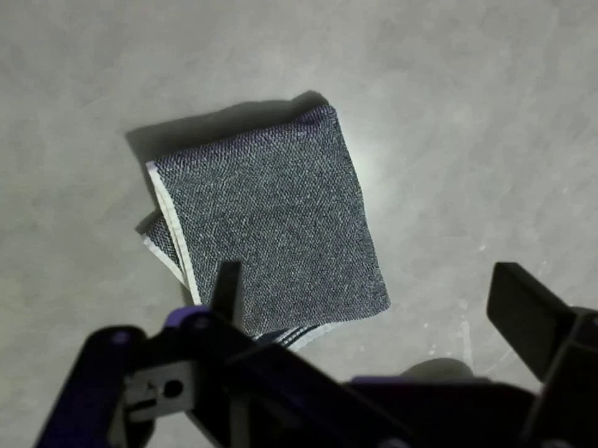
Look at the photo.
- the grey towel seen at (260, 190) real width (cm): 21
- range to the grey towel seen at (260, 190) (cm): 46
